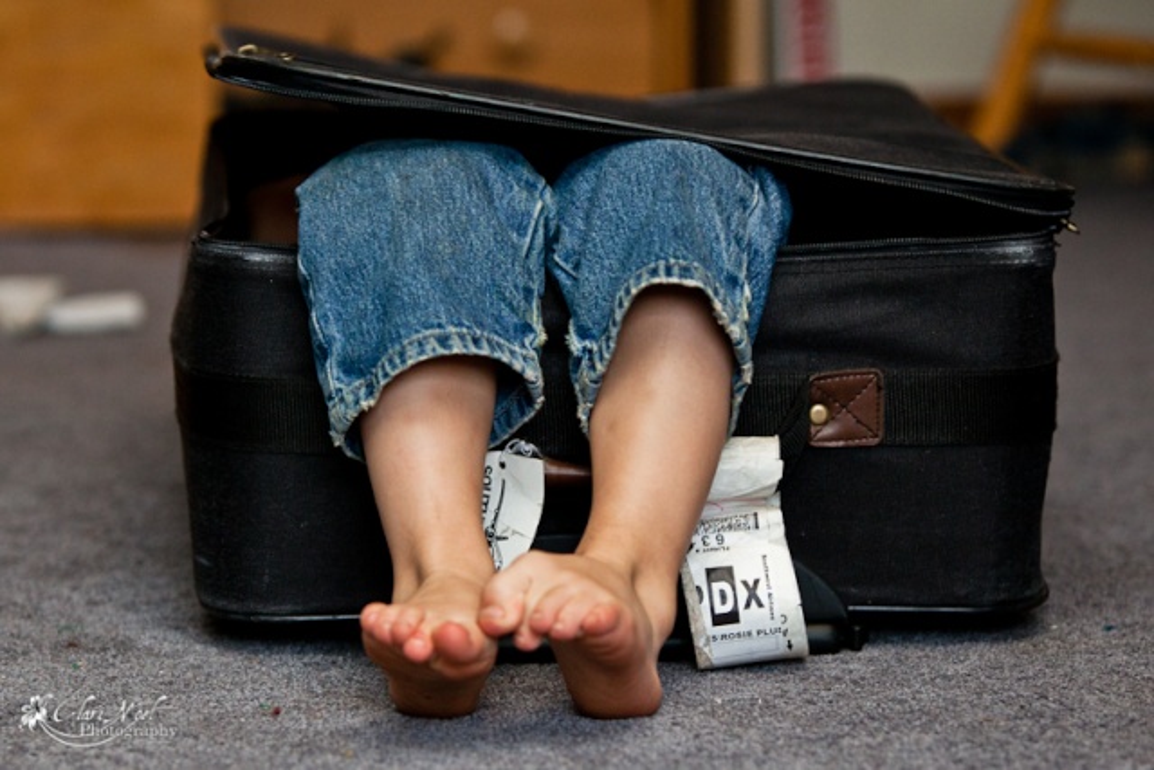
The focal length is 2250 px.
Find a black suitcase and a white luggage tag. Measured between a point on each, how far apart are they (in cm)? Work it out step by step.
Black suitcase: pixel (835, 334), depth ≈ 109.7 cm
White luggage tag: pixel (743, 565), depth ≈ 108.9 cm
Difference across the image ≈ 12.1 cm
Depth difference = 109.7 − 108.9 = 0.8 cm
Distance = √(difference across the image² + depth difference²) = √(12.1² + 0.8²) = 12.1 cm
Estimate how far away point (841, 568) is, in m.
1.115
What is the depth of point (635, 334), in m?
1.061
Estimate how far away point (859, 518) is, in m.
1.112
